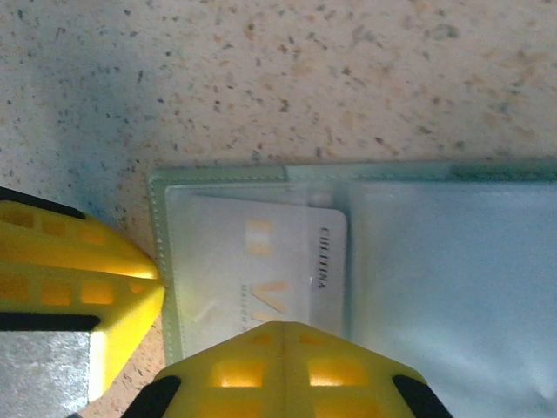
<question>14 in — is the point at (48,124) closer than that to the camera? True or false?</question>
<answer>True</answer>
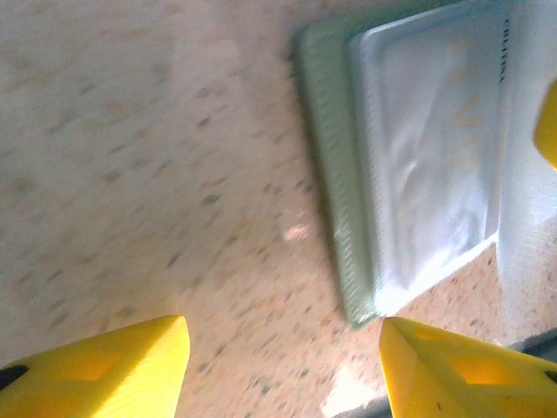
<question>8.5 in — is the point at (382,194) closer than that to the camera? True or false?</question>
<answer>True</answer>
